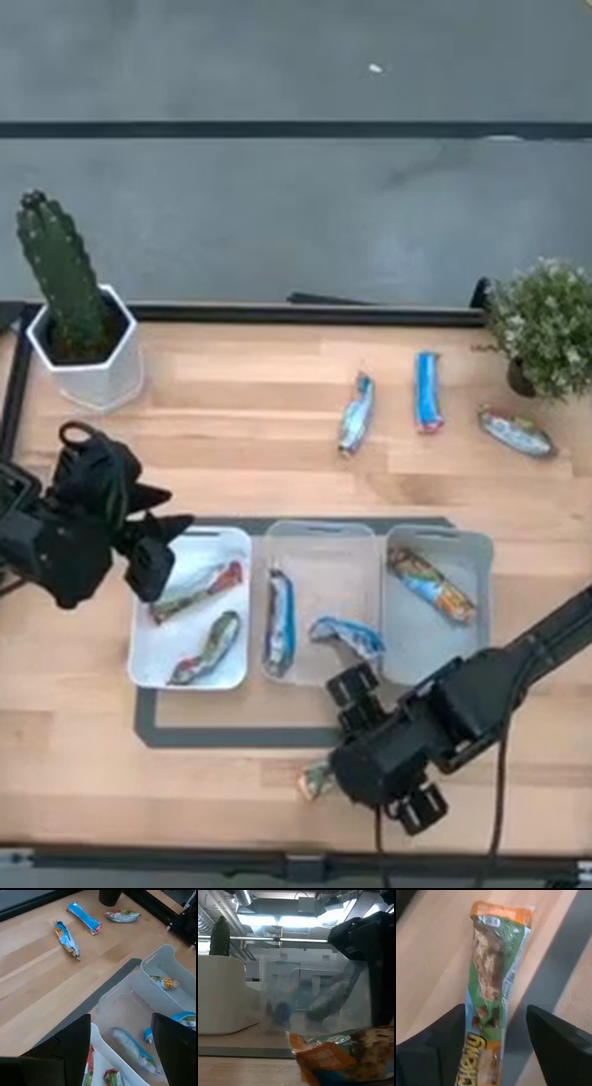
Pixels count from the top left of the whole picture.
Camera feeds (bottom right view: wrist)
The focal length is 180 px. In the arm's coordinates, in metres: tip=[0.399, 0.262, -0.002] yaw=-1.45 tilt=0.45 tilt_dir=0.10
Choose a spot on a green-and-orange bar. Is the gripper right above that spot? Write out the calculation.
Green-and-orange bar: at (492, 983)
Where the gripper would land: (495, 1016)
Offset right in the picture ≈ -0.004 m
Offset up in the picture ≈ 0.019 m
Picture right, in the arm's axes = (cos(yaw), sin(yaw)) = (cos(-1.45), sin(-1.45)) = (0.121, -0.993)
Picture up, in the arm's axes = (-sin(yaw), cos(yaw)) = (0.993, 0.121)
Move = offset right * picture right + offset up * picture up = -0.004 * (0.121, -0.993) + 0.019 * (0.993, 0.121) = (0.018, 0.006) m
New position = tip + move = (0.399, 0.262) + (0.018, 0.006) = (0.417, 0.268) m
Length of the move = sqrt(0.018^2 + 0.006^2) = 0.019 m
Lined up (within 0.02 m)? 0.019 < 0.02, so yes
